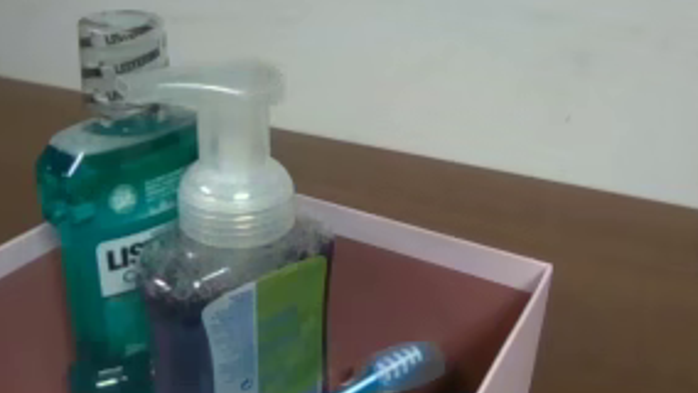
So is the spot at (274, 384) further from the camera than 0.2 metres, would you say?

Yes.

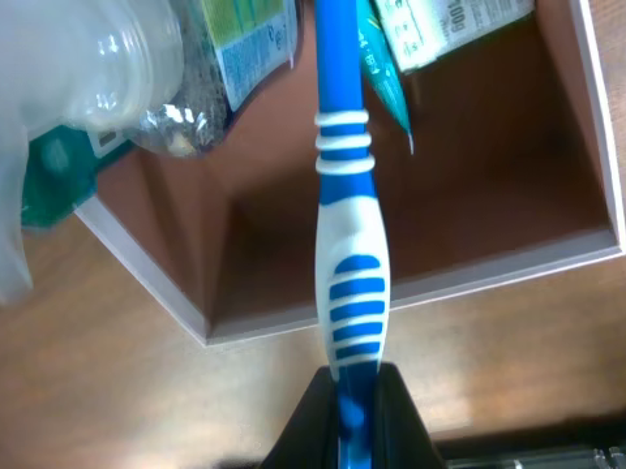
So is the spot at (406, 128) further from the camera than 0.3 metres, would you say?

No.

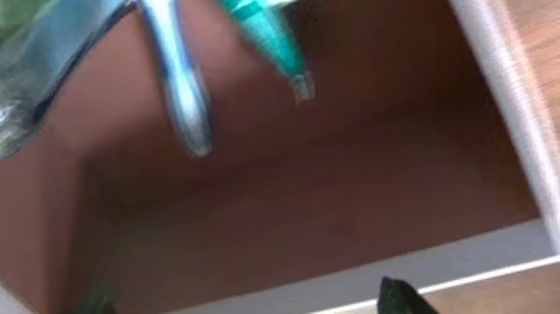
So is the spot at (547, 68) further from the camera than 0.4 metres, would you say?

No.

